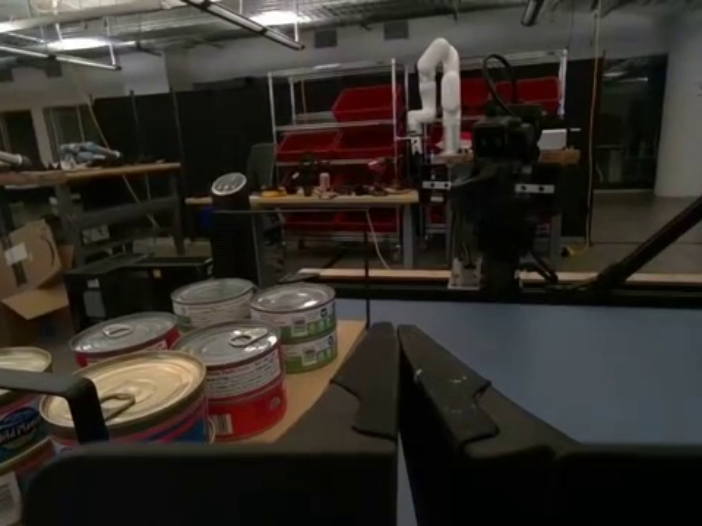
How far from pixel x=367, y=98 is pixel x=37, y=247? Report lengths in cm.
Roughly 264.3 cm.
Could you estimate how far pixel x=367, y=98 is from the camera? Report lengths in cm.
The camera is 390.0 cm from pixel x=367, y=98.
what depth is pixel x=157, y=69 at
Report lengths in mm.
Approximately 4689 mm.
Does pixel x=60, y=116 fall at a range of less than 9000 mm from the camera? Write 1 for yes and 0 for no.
1
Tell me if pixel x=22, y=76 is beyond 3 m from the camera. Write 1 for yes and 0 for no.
1
